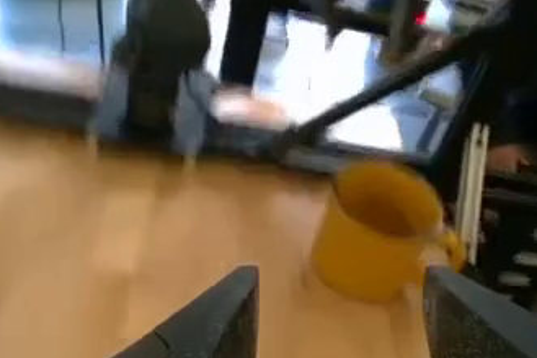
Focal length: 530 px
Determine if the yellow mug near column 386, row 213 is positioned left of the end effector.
no
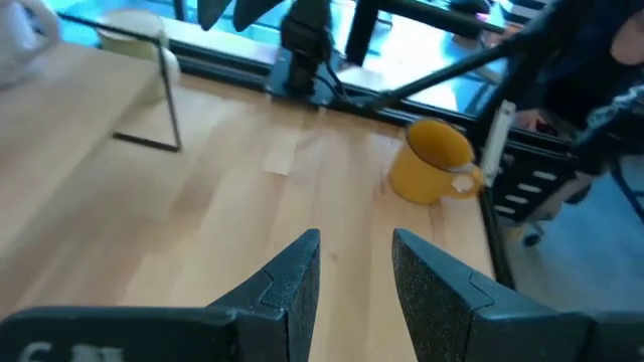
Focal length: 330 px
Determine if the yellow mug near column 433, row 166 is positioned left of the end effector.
no
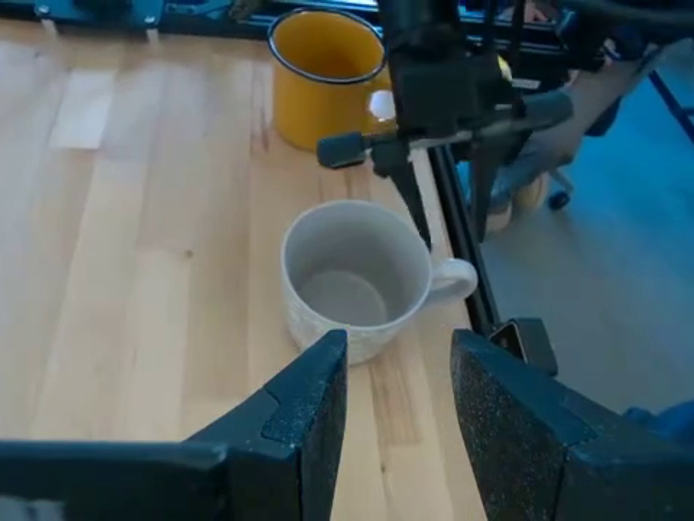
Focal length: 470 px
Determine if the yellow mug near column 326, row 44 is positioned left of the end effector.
yes
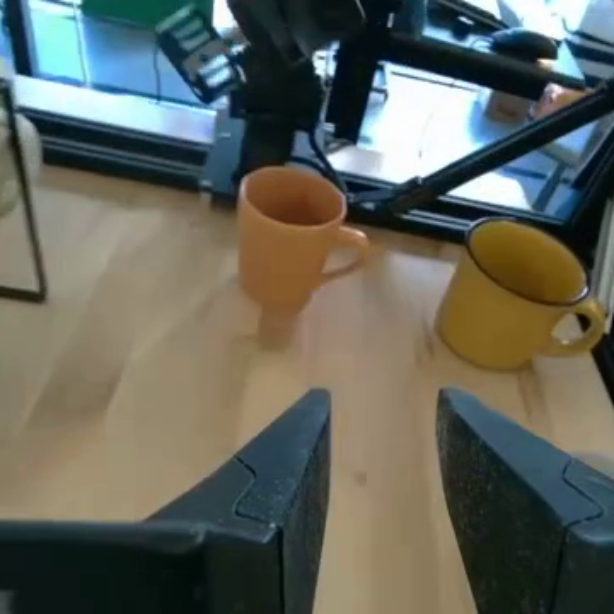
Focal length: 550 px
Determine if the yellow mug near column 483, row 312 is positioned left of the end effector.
no
